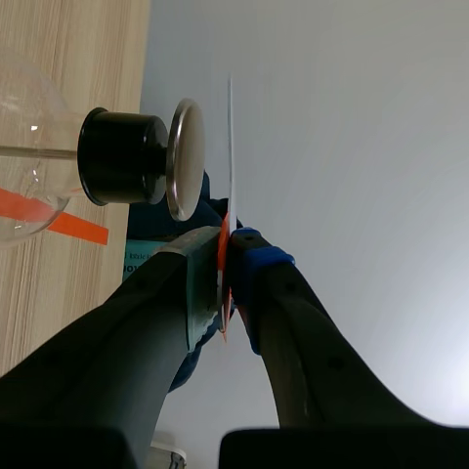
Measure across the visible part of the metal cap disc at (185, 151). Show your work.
Actual span ≈ 4.7 cm
Edges: (185, 99), (185, 220)
Span in the image = 220 - 99 = 121 px
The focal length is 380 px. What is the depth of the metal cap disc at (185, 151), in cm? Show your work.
Depth = focal length · actual span / span in the image = 380 · 4.7 / 121 = 14.8 cm
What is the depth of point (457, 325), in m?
1.314
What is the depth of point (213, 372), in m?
1.544
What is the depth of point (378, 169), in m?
1.007
